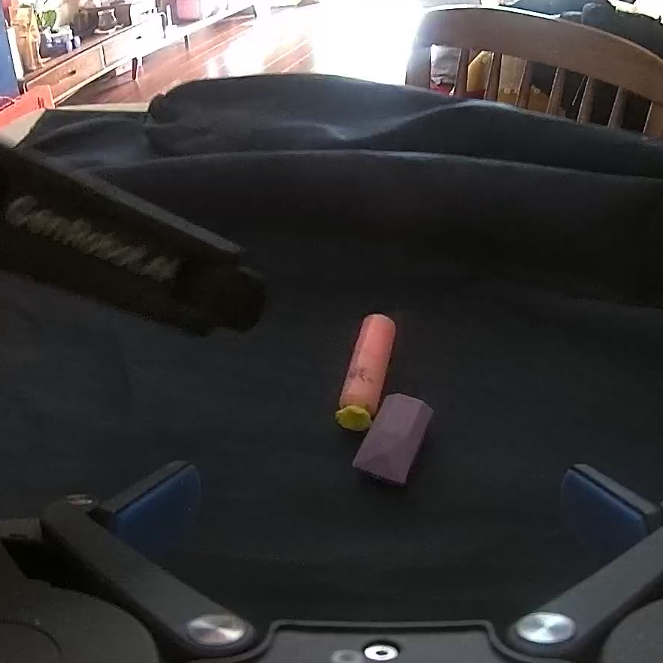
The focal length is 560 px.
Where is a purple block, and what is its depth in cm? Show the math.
Pixel: (388, 450)
Opposite edges: (370, 428), (420, 447)
Span in the image = sqrt((420 - 370)^2 + (447 - 428)^2) = 53 px
Actual span: about 2.2 cm
Distance from the camera = focal length * actual span / span in the image = 560 * 2.2 / 53 = 23.2 cm
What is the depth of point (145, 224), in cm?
9.4
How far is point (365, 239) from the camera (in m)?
0.306
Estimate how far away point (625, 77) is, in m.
0.747
